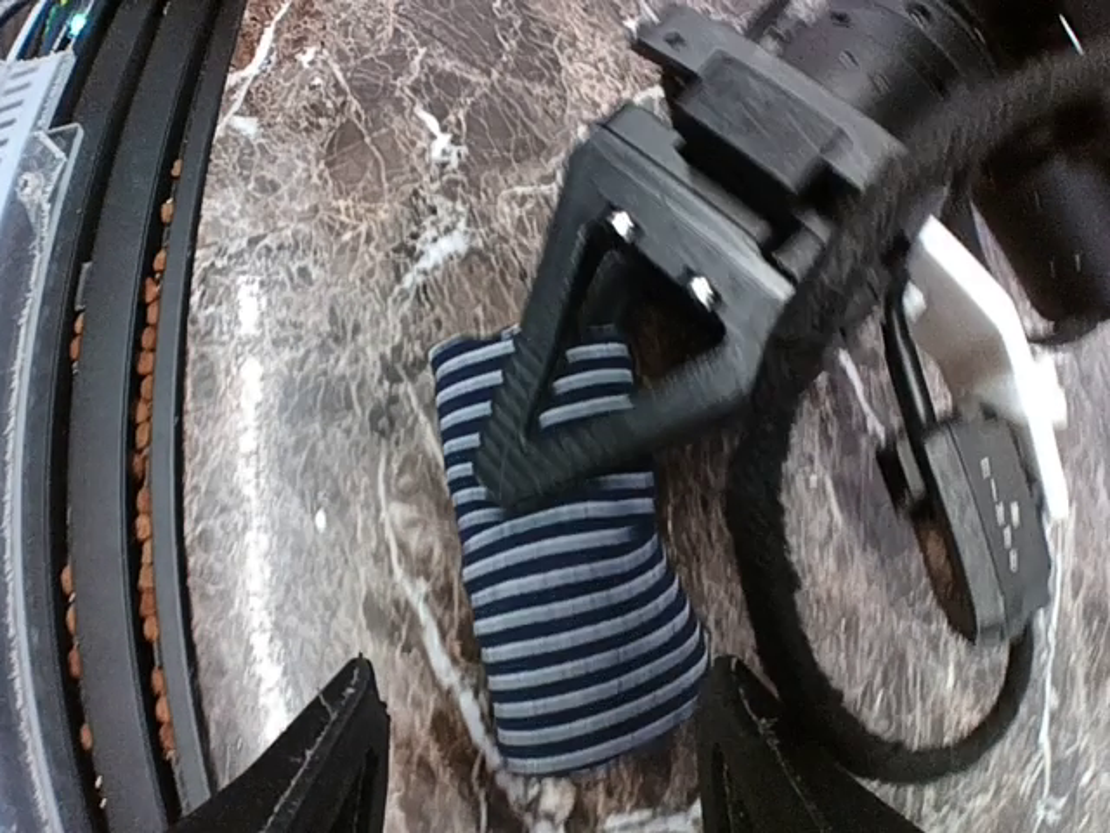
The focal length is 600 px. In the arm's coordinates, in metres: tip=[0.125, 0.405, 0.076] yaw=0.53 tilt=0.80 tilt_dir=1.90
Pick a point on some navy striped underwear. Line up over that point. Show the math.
Navy striped underwear: at (592, 641)
Going straight down, the gripper lands at: (515, 696)
Gap right in the image ≈ 0.015 m
Gap up in the image ≈ 0.012 m
Image right, in the arm's axes = (cos(yaw), sin(yaw)) = (cos(0.53), sin(0.53)) = (0.863, 0.506)
Image up, in the arm's axes = (-sin(yaw), cos(yaw)) = (-0.506, 0.863)
Move = gap right × image right + gap up × image up = 0.015 × (0.863, 0.506) + 0.012 × (-0.506, 0.863) = (0.007, 0.018) m
New position = tip + move = (0.125, 0.405) + (0.007, 0.018) = (0.132, 0.423) m
Distance to move = √(0.007² + 0.018²) = 0.019 m
Already lined up (within 0.02 m)? 0.019 < 0.02, so yes
